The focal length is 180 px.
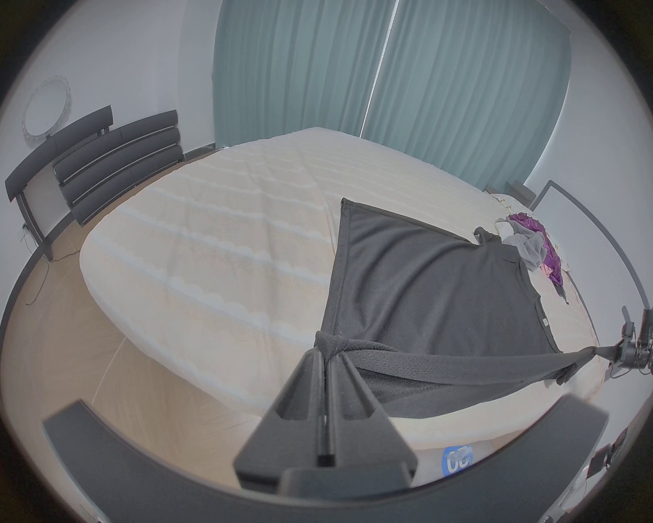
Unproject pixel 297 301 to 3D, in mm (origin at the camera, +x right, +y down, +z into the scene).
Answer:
(-33, 45, 196)

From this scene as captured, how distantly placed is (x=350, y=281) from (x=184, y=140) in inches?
91.82

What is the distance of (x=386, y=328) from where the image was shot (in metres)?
0.189

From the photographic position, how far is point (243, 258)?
0.707ft

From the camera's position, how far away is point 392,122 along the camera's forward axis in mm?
1181

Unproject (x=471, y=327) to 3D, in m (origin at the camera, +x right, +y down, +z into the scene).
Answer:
(0.217, 0.098, 0.209)

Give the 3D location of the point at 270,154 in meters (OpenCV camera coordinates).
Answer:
(-0.179, -0.345, 0.502)

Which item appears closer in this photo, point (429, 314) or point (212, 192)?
point (429, 314)

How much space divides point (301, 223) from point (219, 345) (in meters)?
0.210

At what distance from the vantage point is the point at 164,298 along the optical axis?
158 millimetres

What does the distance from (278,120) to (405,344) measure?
6.519ft

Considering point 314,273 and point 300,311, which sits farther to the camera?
point 314,273

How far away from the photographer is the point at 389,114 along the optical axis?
1146mm

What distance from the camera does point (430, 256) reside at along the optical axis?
0.953 feet

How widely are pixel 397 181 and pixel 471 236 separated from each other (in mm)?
293

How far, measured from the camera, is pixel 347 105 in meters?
1.179

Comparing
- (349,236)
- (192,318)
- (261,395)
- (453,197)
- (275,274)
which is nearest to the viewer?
(261,395)

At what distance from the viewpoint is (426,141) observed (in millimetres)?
1206

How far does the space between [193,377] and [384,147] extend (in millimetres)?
1386

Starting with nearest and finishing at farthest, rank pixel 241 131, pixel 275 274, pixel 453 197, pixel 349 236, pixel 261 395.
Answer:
pixel 261 395 → pixel 275 274 → pixel 349 236 → pixel 453 197 → pixel 241 131

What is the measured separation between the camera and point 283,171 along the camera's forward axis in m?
0.415

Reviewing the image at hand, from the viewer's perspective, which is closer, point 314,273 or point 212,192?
point 314,273

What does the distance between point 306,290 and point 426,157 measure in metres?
1.709
